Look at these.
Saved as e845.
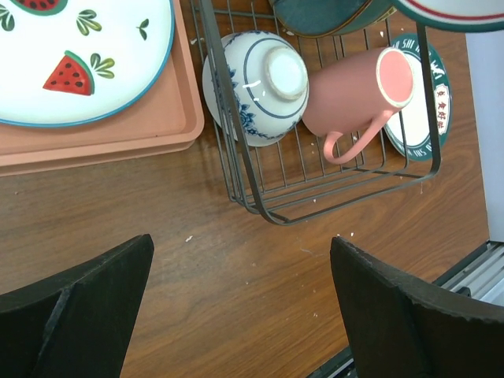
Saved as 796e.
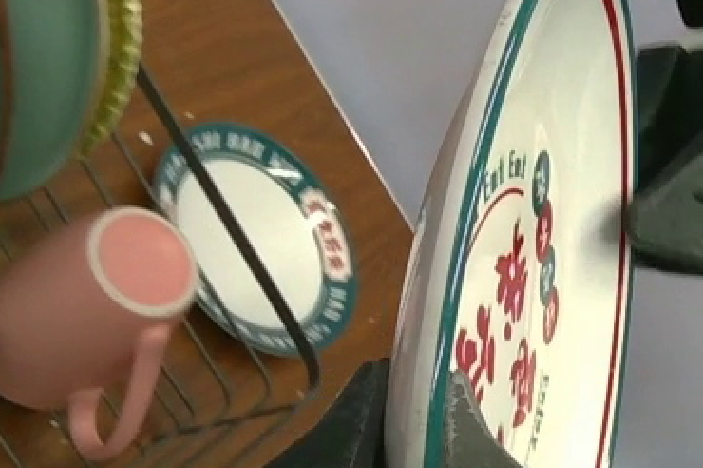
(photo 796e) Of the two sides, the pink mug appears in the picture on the left.
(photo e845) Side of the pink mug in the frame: right.
